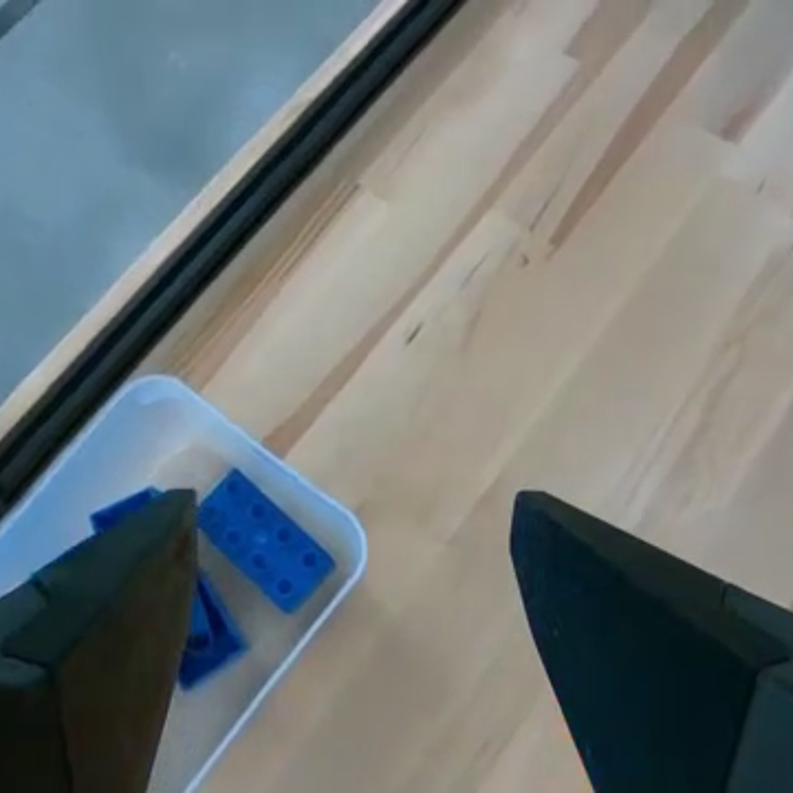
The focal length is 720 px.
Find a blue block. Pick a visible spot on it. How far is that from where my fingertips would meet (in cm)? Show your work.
Where the fingertips would meet: pixel (368, 527), depth: about 11.0 cm
Blue block: pixel (265, 542), depth: about 32.8 cm
Forward = object depth - fingertip depth = 32.8 - 11.0 = 21.8 cm
Right of the fingertips: about -2.7 cm
Down from the fingertips: about 4.5 cm
Total distance = sqrt(forward^2 + right^2 + down^2) = sqrt(21.8^2 + (-2.7)^2 + 4.5^2) = 22.4 cm
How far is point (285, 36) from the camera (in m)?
1.58
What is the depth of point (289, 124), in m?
0.41
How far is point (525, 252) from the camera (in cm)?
38.6
